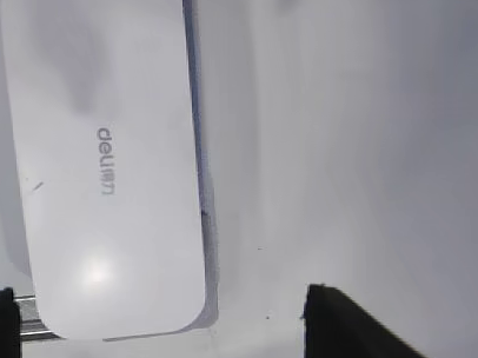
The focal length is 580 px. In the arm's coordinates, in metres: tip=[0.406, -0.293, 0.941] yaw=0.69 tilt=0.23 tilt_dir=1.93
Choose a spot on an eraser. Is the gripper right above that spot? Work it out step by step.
Eraser: at (103, 154)
Spot straight below the gripper: (137, 226)
Gap right in the image ≈ -0.012 m
Gap up in the image ≈ 0.025 m
Image right, in the arm's axes = (cos(yaw), sin(yaw)) = (cos(0.69), sin(0.69)) = (0.771, 0.637)
Image up, in the arm's axes = (-sin(yaw), cos(yaw)) = (-0.637, 0.771)
Move = gap right × image right + gap up × image up = -0.012 × (0.771, 0.637) + 0.025 × (-0.637, 0.771) = (-0.025, 0.012) m
New position = tip + move = (0.406, -0.293) + (-0.025, 0.012) = (0.381, -0.281) m
Length of the move = √((-0.025)² + 0.012²) = 0.028 m
Lined up (within 0.02 m)? 0.028 ≥ 0.02, so no
